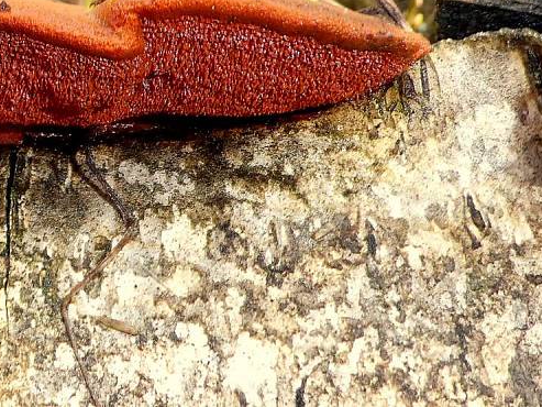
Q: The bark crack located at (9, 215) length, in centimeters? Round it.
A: 2 cm.
